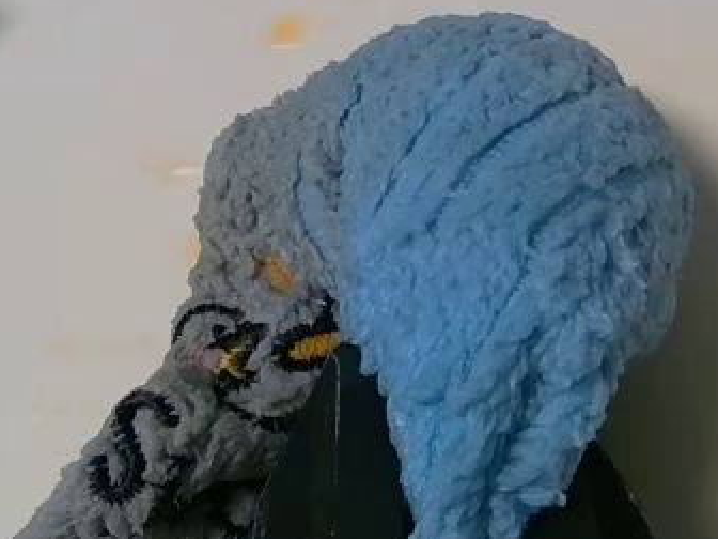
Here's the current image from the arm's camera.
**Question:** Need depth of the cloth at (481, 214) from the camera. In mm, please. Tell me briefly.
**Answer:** The depth is 92mm.

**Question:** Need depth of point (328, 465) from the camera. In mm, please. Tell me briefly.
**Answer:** The depth is 86mm.

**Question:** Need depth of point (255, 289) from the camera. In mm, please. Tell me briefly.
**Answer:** The depth is 116mm.

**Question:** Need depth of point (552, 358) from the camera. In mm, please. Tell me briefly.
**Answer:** The depth is 85mm.

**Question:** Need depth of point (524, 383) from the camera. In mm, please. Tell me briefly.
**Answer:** The depth is 84mm.

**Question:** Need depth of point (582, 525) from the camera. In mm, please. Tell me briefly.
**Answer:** The depth is 81mm.

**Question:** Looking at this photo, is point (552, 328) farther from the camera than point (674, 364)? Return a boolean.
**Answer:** False

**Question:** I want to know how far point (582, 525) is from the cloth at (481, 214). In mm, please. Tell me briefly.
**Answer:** Just about 34mm.

